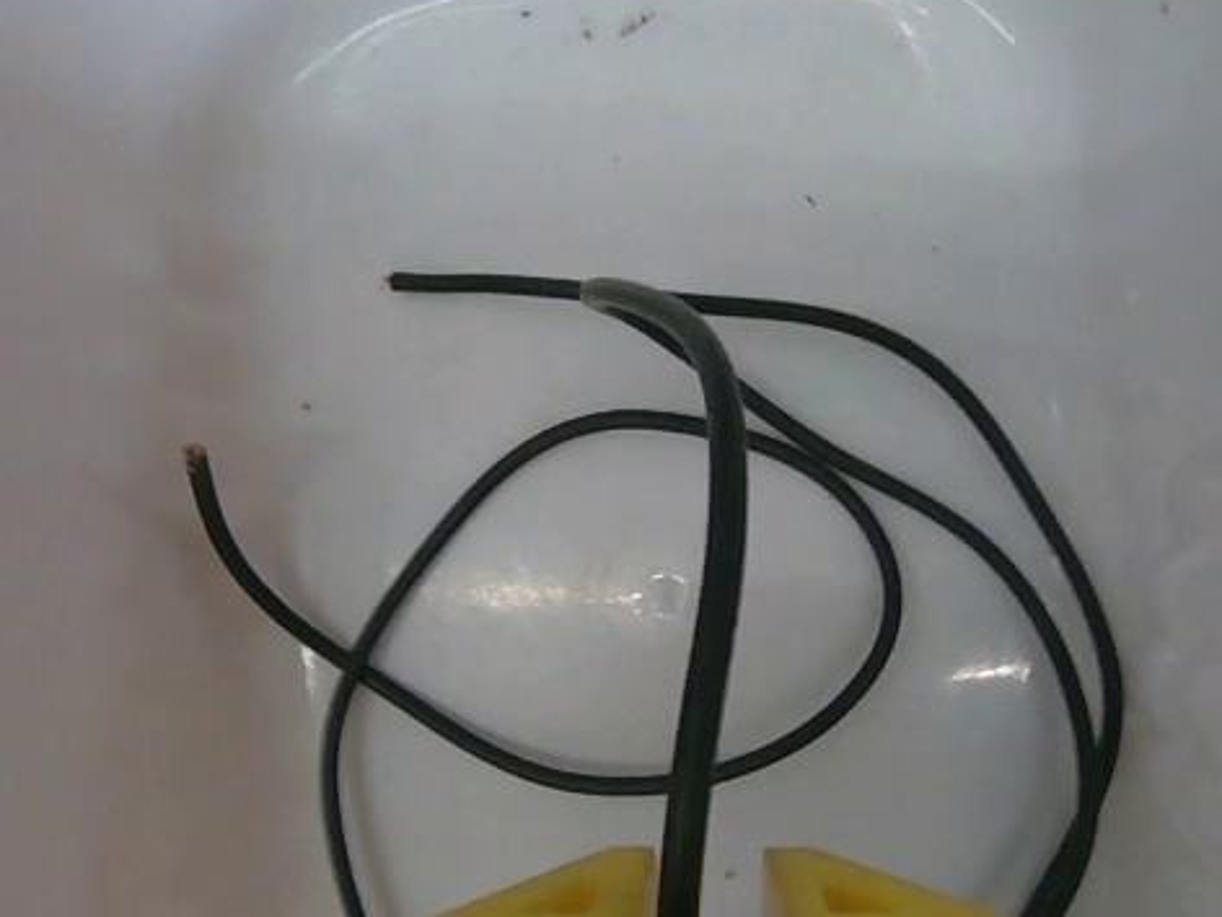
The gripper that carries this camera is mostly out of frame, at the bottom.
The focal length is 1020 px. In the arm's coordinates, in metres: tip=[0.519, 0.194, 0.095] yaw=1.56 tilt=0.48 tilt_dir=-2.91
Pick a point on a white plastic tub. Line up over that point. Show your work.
White plastic tub: at (1029, 125)
Going straight down, the gripper lands at: (764, 732)
Gap right in the image: about 0.042 m
Gap up in the image: about 0.096 m
Image right, in the arm's axes = (cos(yaw), sin(yaw)) = (cos(1.56), sin(1.56)) = (0.011, 1.000)
Image up, in the arm's axes = (-sin(yaw), cos(yaw)) = (-1.000, 0.011)
Move = gap right * image right + gap up * image up = 0.042 * (0.011, 1.000) + 0.096 * (-1.000, 0.011) = (-0.096, 0.043) m
Goal = tip + move = (0.519, 0.194) + (-0.096, 0.043) = (0.423, 0.237) m
Length of the move = sqrt((-0.096)^2 + 0.043^2) = 0.105 m
Lined up before the move (within 0.02 m)? 0.105 >= 0.02, so no
